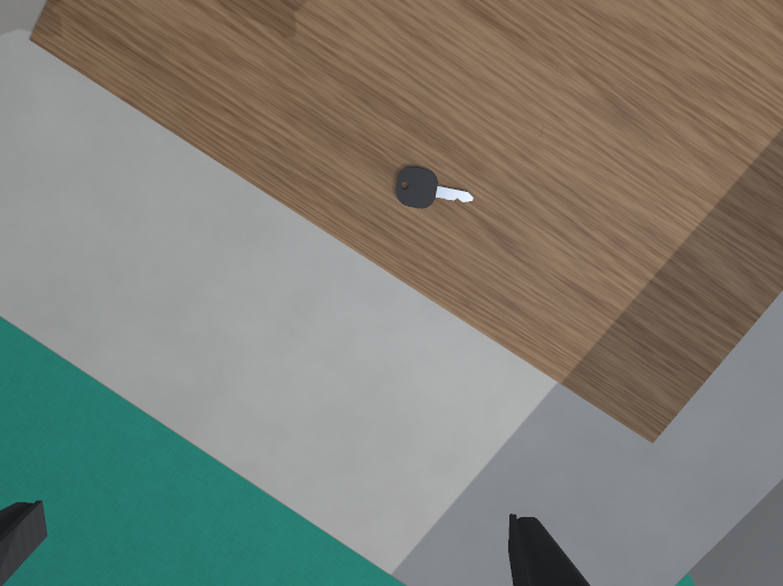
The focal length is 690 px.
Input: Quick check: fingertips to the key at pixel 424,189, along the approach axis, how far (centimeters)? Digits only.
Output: 27.6
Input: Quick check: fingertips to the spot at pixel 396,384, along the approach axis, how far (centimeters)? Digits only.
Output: 28.2
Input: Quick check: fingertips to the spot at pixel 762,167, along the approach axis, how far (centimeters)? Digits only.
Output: 27.7
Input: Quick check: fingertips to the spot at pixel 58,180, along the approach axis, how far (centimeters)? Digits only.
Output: 28.4
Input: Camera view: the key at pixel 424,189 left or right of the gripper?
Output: right
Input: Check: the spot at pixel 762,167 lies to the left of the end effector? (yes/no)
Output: No
